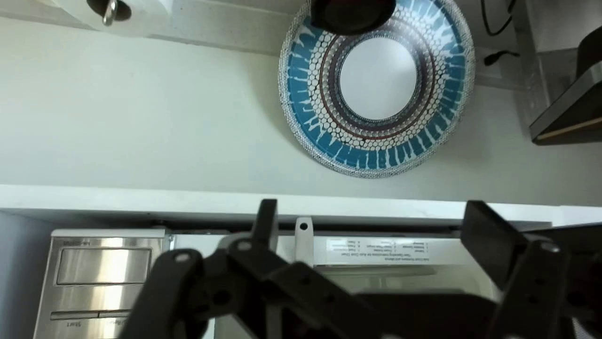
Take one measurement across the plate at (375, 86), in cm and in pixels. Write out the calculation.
Actual size ≈ 42.8 cm
Opposite edges: (279, 88), (472, 88)
Size in the image = 472 - 279 = 193 px
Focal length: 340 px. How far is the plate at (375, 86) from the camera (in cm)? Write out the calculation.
Distance = focal length × actual size / size in the image = 340 × 42.8 / 193 = 75.4 cm
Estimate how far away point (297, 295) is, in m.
0.085
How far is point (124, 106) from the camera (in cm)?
68.1
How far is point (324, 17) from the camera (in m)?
0.555
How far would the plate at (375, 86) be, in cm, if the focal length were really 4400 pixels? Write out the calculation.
Distance = focal length × actual size / size in the image = 4400 × 42.8 / 193 = 975.8 cm
